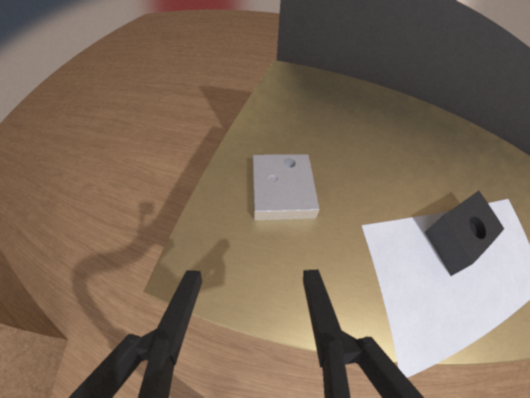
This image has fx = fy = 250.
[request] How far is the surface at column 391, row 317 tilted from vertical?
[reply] 89 deg
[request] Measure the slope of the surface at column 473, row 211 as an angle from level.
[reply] 1 deg
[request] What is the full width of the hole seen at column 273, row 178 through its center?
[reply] 14 mm
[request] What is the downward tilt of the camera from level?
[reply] 57 deg
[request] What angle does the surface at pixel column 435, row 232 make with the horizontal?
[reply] 90 deg
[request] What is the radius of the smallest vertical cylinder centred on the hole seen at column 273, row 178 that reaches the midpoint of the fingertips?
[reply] 182 mm
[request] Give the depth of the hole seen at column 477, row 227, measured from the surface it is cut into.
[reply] 17 mm
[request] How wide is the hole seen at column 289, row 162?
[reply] 19 mm
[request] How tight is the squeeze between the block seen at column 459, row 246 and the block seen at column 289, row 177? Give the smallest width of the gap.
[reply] 185 mm
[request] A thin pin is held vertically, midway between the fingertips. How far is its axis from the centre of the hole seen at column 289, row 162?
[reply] 218 mm
